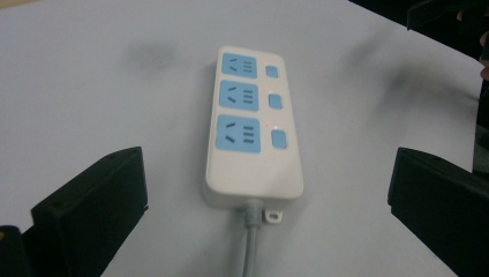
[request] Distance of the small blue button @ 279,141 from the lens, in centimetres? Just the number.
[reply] 19.9
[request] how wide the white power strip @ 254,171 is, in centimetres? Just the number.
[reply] 6.9
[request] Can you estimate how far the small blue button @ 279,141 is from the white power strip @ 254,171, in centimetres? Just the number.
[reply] 3.6
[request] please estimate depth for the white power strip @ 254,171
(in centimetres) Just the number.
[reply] 17.9
